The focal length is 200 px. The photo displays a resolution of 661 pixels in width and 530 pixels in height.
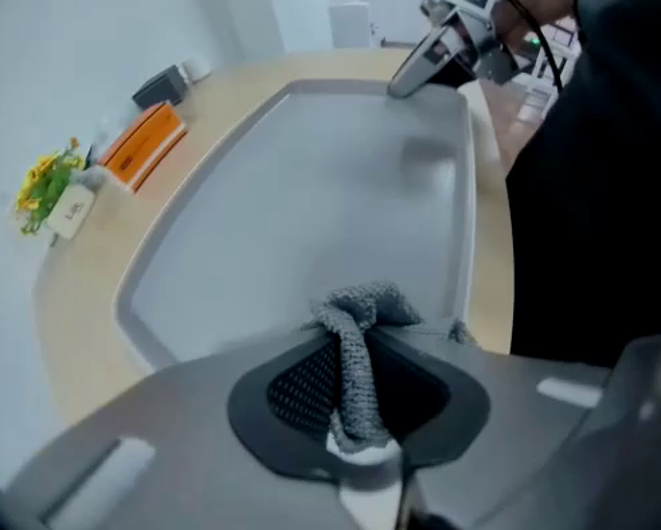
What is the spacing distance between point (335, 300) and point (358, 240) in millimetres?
50

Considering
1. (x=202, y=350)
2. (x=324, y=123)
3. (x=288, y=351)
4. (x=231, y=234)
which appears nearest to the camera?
(x=288, y=351)

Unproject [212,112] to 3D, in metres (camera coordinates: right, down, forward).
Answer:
(-0.249, -0.294, 0.312)

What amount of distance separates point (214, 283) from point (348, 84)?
0.954 ft

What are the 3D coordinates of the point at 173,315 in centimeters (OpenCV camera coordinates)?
(-12.9, 4.5, 15.0)

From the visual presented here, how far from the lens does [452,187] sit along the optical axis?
13.8 centimetres

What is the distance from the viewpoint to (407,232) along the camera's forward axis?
135 mm

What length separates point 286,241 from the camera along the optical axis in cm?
15.1

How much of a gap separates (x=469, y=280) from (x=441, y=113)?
0.669 feet

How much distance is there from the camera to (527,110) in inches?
51.39

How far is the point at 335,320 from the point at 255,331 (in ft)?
0.200

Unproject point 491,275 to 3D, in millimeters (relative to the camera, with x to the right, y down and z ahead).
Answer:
(117, 11, 123)

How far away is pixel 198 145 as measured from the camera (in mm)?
265

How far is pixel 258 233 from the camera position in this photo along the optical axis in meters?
0.159

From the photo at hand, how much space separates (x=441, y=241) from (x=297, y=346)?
0.364 feet

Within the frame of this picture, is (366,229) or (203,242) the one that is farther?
(203,242)

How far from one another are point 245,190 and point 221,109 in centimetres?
29.8

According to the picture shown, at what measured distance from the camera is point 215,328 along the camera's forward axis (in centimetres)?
13.9

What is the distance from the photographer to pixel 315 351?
87 millimetres

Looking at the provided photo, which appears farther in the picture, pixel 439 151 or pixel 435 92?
pixel 435 92

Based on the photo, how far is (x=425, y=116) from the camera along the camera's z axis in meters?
0.174

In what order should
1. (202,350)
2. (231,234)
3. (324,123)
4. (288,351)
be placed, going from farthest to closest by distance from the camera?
(324,123) → (231,234) → (202,350) → (288,351)

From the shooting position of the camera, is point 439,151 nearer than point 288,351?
No
